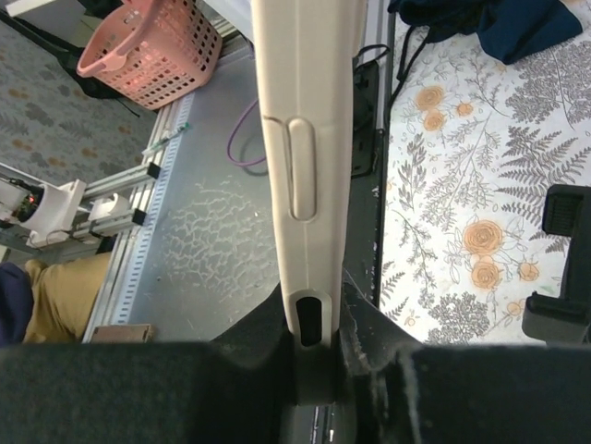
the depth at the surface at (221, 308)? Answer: Roughly 58.7 cm
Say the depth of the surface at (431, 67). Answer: Roughly 54.3 cm
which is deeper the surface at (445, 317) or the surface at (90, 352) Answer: The surface at (445, 317)
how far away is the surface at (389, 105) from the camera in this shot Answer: Roughly 55.8 cm
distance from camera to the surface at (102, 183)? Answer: Roughly 94.3 cm
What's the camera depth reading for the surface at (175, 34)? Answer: Roughly 80.9 cm
